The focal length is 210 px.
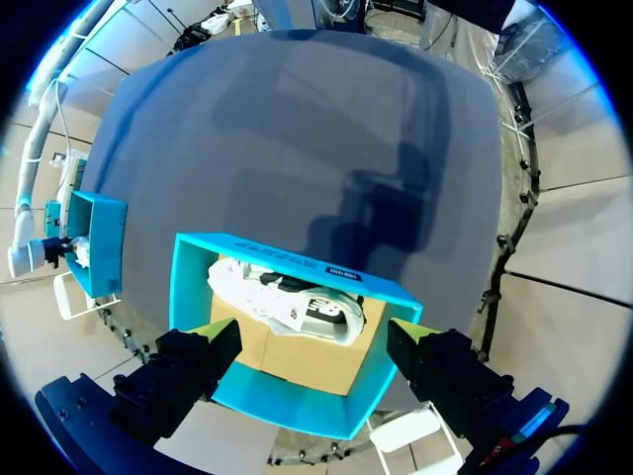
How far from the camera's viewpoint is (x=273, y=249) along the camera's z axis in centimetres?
37.3

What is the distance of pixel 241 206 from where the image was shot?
40.8 cm

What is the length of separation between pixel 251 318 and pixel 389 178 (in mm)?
397

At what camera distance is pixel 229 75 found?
0.40 m

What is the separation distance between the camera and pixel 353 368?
15.21 inches

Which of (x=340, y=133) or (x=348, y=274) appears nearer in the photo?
(x=348, y=274)

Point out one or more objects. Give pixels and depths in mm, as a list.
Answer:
- white shoe (287, 297): 299 mm

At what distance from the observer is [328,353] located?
1.284ft

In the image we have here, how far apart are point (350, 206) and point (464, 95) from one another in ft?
1.51

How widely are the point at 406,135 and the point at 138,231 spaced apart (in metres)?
0.73

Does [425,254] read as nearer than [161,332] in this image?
Yes

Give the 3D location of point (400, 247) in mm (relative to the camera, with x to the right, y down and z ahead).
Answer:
(163, 11, 375)

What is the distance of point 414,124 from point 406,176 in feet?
0.43

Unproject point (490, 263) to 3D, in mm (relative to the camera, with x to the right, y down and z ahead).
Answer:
(401, 49, 351)

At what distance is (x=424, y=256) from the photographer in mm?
370

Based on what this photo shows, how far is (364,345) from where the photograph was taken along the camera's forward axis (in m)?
0.38

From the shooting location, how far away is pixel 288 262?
29.2 centimetres

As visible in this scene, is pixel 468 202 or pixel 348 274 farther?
pixel 468 202
